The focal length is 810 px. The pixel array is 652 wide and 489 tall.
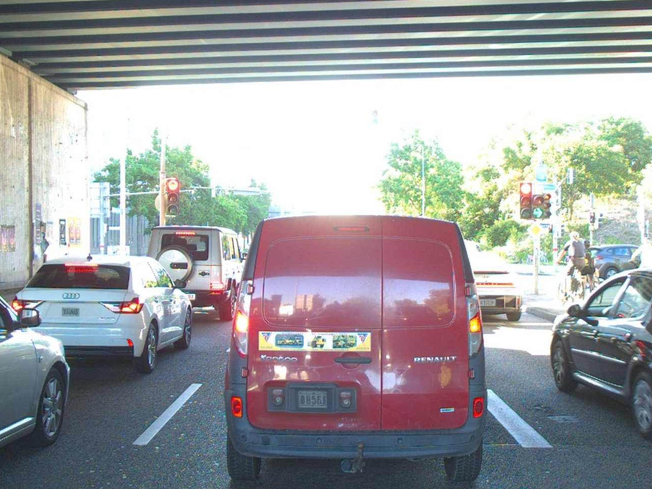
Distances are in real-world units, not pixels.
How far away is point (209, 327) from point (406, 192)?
58.7 metres

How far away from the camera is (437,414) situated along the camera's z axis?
5.05 meters

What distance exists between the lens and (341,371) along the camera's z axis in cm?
504

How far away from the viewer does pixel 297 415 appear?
5.05 metres

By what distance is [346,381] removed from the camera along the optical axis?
198 inches

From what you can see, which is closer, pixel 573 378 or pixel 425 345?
pixel 425 345

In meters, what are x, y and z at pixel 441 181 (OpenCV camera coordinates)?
(9.97, -5.16, 69.64)

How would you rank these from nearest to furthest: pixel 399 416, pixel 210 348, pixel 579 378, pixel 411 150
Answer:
pixel 399 416
pixel 579 378
pixel 210 348
pixel 411 150

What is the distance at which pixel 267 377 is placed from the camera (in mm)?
5084

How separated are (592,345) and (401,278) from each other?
4.25 m

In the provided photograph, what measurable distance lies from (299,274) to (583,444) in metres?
3.12

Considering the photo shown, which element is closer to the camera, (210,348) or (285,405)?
(285,405)

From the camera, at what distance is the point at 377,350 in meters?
5.03

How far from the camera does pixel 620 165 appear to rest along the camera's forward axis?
70211 mm

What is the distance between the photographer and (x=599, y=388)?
28.0ft

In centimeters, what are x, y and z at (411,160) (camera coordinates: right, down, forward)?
(758, -707, 7183)

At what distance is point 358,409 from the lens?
5.01 metres

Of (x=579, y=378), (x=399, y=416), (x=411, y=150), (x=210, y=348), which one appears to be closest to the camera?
(x=399, y=416)

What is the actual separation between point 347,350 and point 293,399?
46 cm

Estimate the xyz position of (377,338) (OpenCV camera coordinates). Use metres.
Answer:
(0.32, 0.55, 5.03)

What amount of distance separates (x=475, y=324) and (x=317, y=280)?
1.03 meters

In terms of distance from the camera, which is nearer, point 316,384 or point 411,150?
point 316,384

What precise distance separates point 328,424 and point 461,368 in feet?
2.98
